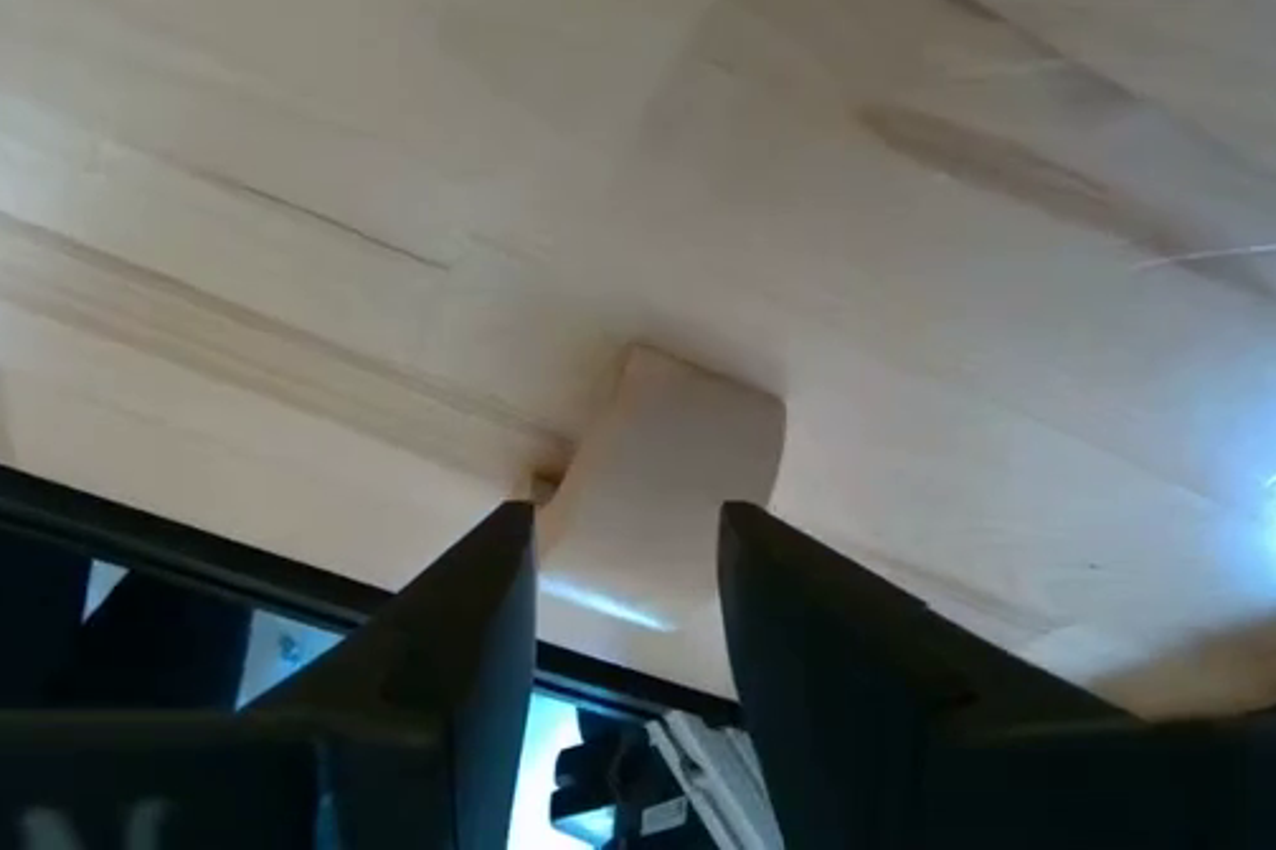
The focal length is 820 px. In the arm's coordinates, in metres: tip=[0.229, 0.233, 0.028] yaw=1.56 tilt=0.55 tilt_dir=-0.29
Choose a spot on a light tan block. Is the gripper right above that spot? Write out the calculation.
Light tan block: pixel (655, 496)
Spot straight below the gripper: (667, 302)
Offset right in the picture ≈ 0.002 m
Offset up in the picture ≈ -0.026 m
Picture right, in the arm's axes = (cos(yaw), sin(yaw)) = (cos(1.56), sin(1.56)) = (0.011, 1.000)
Picture up, in the arm's axes = (-sin(yaw), cos(yaw)) = (-1.000, 0.011)
Move = offset right × picture right + offset up × picture up = 0.002 × (0.011, 1.000) + (-0.026) × (-1.000, 0.011) = (0.026, 0.002) m
New position = tip + move = (0.229, 0.233) + (0.026, 0.002) = (0.255, 0.235) m
Distance to move = √(0.026² + 0.002²) = 0.026 m
Lined up (within 0.02 m)? 0.026 ≥ 0.02, so no
